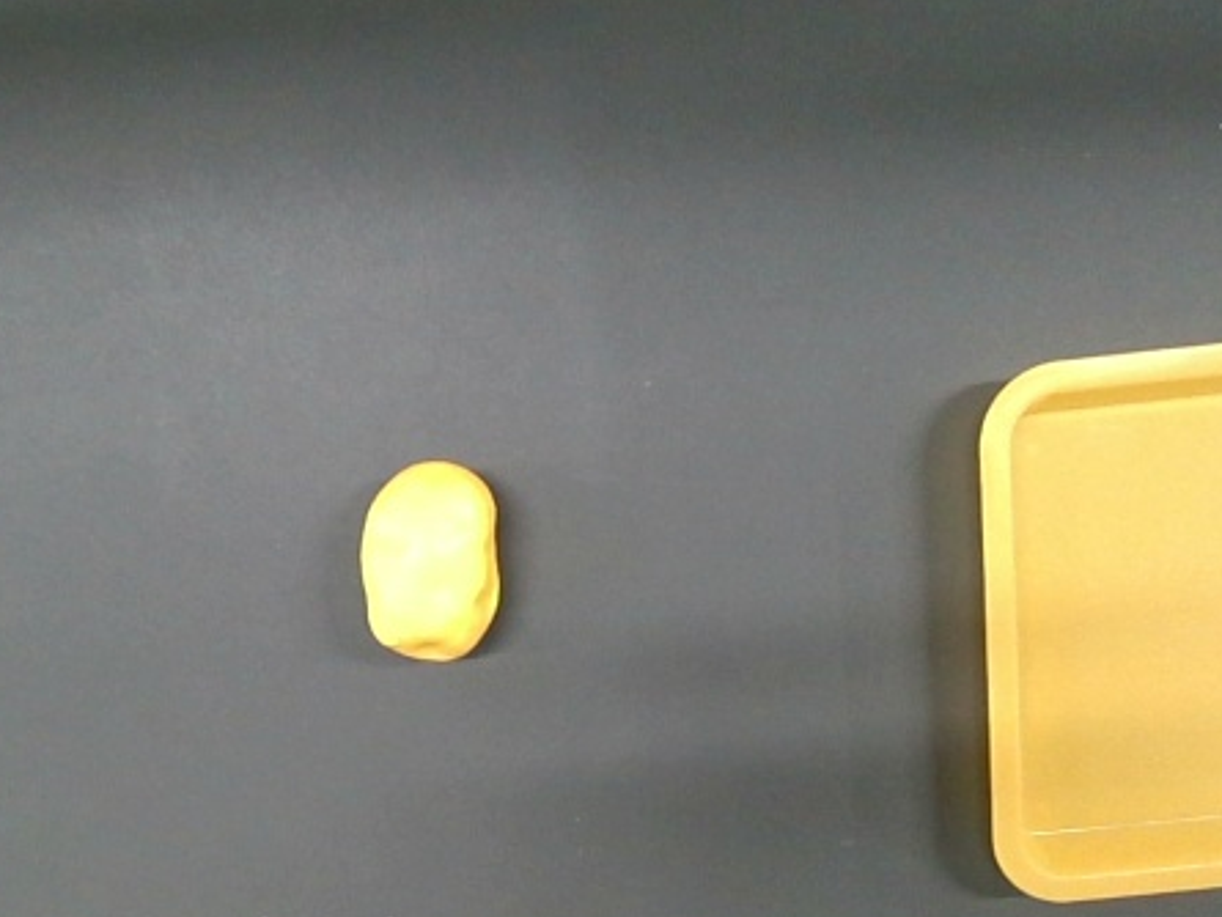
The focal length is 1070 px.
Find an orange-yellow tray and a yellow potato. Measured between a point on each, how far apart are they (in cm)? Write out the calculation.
Orange-yellow tray: at (1176, 492), depth ~ 51.3 cm
Yellow potato: at (429, 572), depth ~ 48.3 cm
Difference across the image ~ 36.3 cm
Depth difference = 51.3 - 48.3 = 3.0 cm
Straight-line distance = sqrt(difference across the image**2 + depth difference**2) = sqrt(36.3**2 + 3.0**2) = 36.4 cm
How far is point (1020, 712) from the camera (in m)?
0.510
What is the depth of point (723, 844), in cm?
55.1
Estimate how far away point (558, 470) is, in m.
0.521
